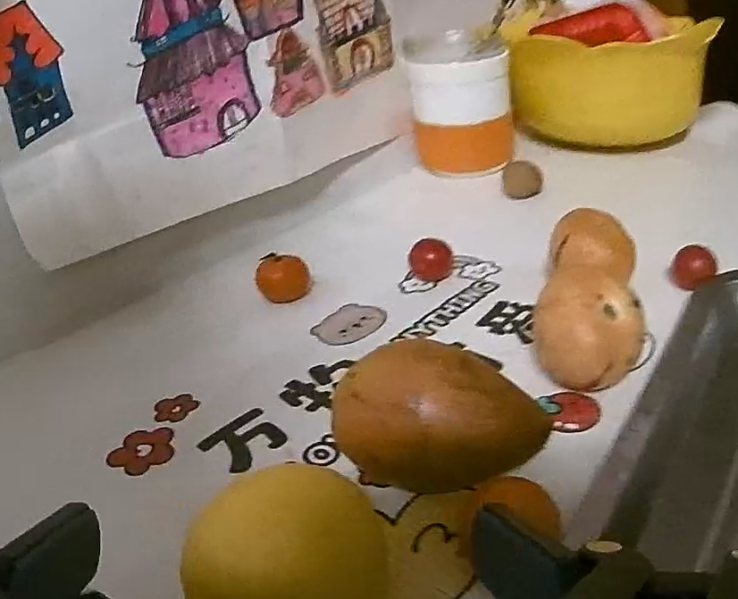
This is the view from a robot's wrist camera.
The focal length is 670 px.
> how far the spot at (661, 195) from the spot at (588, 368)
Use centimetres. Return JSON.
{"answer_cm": 24.6}
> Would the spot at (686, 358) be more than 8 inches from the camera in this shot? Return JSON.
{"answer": true}
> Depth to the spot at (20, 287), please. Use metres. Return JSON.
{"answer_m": 0.349}
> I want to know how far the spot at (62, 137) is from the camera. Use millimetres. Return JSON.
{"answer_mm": 346}
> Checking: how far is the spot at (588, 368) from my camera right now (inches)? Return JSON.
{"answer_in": 9.9}
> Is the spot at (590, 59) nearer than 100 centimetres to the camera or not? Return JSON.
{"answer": true}
